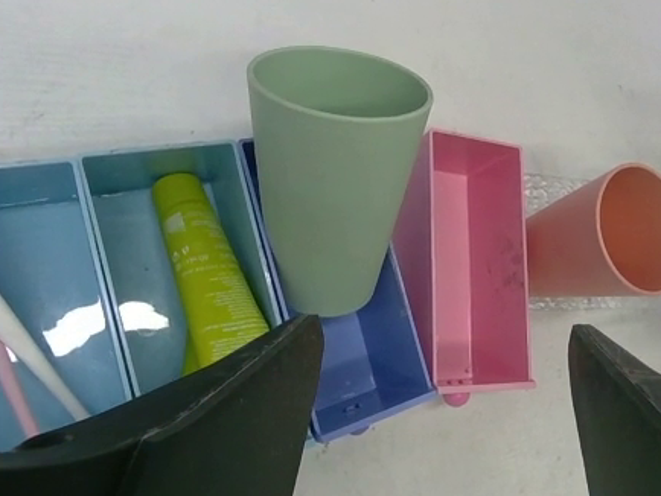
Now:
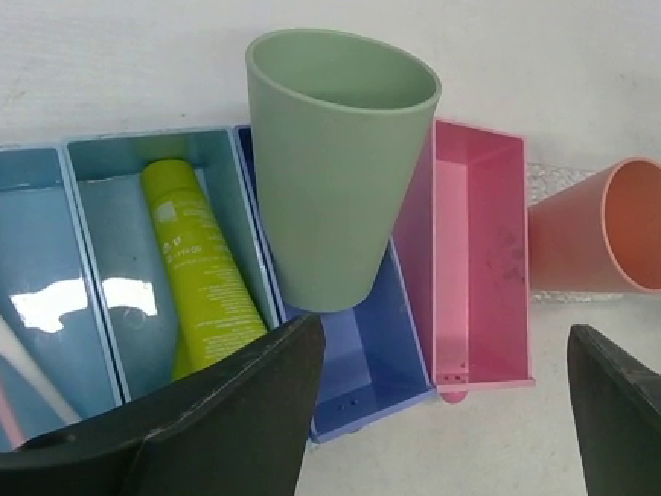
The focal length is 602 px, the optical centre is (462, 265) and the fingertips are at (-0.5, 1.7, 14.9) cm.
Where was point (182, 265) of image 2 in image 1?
[190, 272]
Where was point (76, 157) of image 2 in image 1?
[91, 171]
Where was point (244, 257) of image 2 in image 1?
[250, 265]
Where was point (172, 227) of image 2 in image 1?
[181, 237]
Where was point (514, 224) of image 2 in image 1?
[512, 231]
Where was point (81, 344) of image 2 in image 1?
[96, 350]
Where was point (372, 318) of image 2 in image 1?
[375, 324]
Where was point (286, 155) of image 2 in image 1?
[286, 164]
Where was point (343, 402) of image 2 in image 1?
[348, 405]
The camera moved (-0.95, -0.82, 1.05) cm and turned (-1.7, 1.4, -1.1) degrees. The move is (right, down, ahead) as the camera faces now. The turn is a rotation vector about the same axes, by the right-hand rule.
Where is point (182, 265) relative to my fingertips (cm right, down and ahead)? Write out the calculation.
Same point in image 1: (190, 272)
Lens distortion: small
Corrected for the turn = (190, 272) rotated by (1.7, -1.4, 1.1) degrees = (172, 249)
Shift in y = 249 - 265 = -16 px
Pixels from centre = 249 - 265 = -16 px
Depth = (focal length × move down - pixels from centre × move ahead) / shift = (602 × (-0.82) - (-16) × 1.05) / (-16) = (-493.64 - (-16.8)) / (-16) = -476.84 / (-16) = 29.8 cm
Right of the camera = (x - centre x) × depth / focal length = (182 - 462) × 29.8 / 602 = -13.9 cm
Down from the camera = (y - centre y) × depth / focal length = (265 - 265) × 29.8 / 602 = 0.0 cm
From the fingertips = (right, down, depth) - fingertips = (-13.9, 0.0, 29.8) - (-0.5, 1.7, 14.9) = (-13.4, -1.7, 14.9) cm
Is that point where the fingertips would close? no
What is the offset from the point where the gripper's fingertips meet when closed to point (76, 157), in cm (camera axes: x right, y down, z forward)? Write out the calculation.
Same point in image 1: (91, 171)
Lens distortion: too large to triangulate
Depth by eye ≈ 27.9 cm
Right of the camera ≈ -18.2 cm
Down from the camera ≈ -5.1 cm
From the fingertips = (right, down, depth) - fingertips = (-18.2, -5.1, 27.9) - (-0.5, 1.7, 14.9) = (-17.7, -6.8, 13.0) cm
Is that point where the fingertips would close? no
